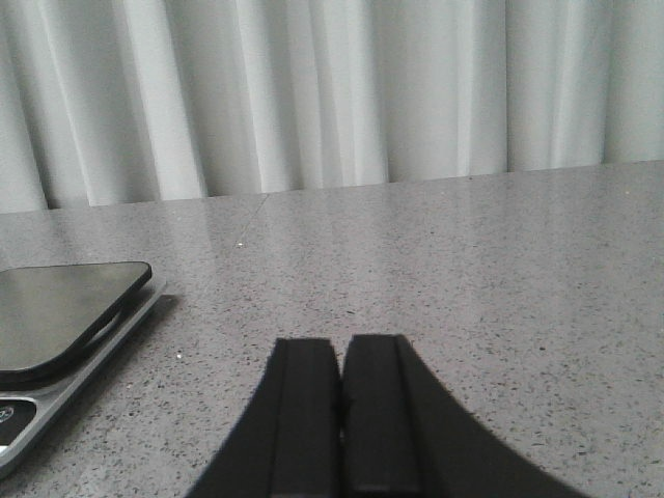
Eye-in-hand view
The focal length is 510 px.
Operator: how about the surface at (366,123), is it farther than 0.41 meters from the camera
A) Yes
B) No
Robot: A
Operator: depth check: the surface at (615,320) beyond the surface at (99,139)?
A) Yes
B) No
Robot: B
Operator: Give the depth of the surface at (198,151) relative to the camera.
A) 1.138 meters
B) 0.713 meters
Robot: B
